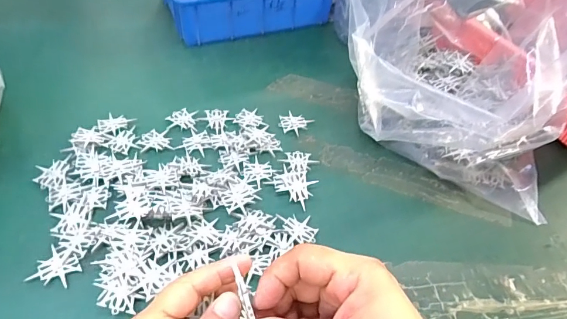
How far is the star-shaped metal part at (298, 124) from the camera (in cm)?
44.7
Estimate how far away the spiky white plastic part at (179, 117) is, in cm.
43.6
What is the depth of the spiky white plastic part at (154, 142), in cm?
41.1
